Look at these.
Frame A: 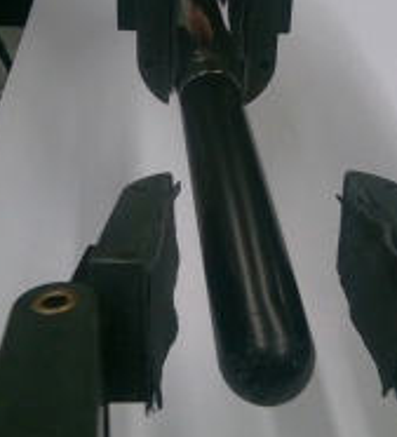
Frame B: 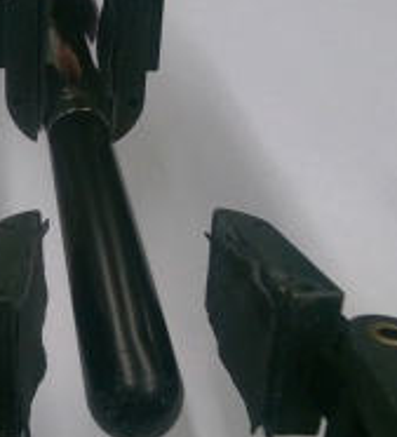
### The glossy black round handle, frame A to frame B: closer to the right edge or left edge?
Left edge

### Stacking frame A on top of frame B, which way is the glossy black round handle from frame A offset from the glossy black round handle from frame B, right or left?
Right

